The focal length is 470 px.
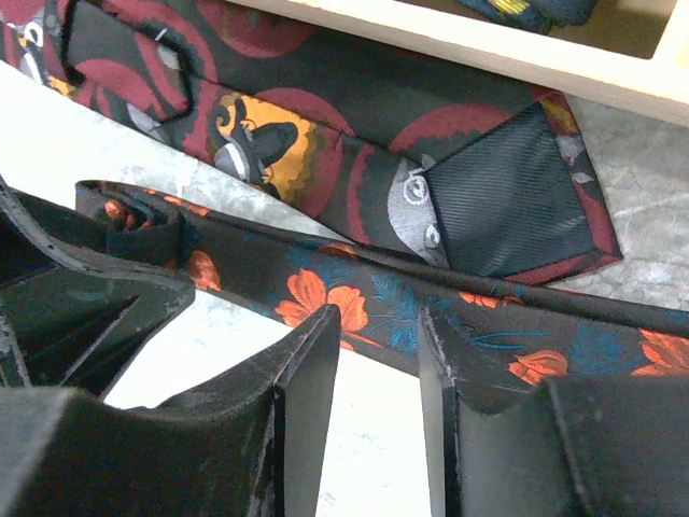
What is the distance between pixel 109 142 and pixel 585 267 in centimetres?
23.6

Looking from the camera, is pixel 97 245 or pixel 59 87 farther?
pixel 59 87

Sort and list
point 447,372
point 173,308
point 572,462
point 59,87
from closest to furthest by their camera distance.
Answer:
point 572,462 < point 447,372 < point 173,308 < point 59,87

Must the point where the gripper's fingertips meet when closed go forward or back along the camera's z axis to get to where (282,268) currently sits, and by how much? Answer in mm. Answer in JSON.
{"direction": "forward", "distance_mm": 44}

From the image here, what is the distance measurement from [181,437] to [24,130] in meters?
0.31

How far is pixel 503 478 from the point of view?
0.05 metres

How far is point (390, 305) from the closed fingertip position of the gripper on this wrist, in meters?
0.03

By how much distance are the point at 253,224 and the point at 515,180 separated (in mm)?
110

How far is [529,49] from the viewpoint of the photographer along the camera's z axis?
103 mm

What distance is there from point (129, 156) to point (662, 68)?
0.776ft

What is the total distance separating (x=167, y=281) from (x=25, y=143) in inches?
6.81

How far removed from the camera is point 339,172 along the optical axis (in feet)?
0.60

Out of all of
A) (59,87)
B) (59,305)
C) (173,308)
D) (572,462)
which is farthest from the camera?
(59,87)

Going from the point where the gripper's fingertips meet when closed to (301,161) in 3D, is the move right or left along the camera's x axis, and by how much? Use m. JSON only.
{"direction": "left", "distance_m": 0.028}

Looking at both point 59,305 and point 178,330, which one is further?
point 178,330

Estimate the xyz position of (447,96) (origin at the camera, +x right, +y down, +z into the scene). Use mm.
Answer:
(35, -56, 157)

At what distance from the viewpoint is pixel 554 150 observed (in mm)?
143

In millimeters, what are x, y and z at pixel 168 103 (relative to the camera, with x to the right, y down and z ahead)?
(-77, -69, 216)

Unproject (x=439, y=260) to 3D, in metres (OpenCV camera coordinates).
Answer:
(0.035, 0.001, 0.170)

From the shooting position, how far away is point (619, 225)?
142 mm

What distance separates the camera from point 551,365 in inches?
5.96

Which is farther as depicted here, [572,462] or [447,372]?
[447,372]

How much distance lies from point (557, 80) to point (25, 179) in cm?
30.2

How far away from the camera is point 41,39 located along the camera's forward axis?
9.49 inches

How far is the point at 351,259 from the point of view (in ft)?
0.58

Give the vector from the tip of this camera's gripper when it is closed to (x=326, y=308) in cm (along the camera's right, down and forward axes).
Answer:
(-1.6, -0.3, -0.9)

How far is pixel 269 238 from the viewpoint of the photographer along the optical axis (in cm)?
19.3
